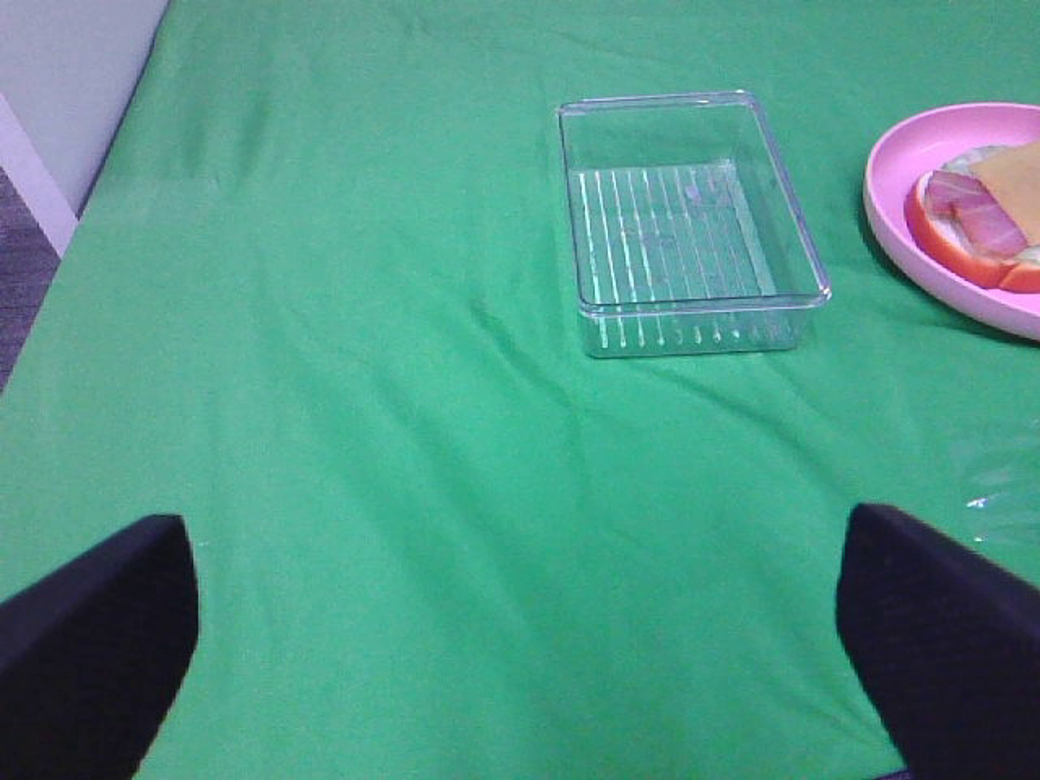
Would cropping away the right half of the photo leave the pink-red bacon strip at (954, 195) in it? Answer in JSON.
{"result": "no"}
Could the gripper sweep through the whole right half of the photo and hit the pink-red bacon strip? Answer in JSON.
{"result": "yes"}
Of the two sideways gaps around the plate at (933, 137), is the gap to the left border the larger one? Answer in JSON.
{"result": "yes"}
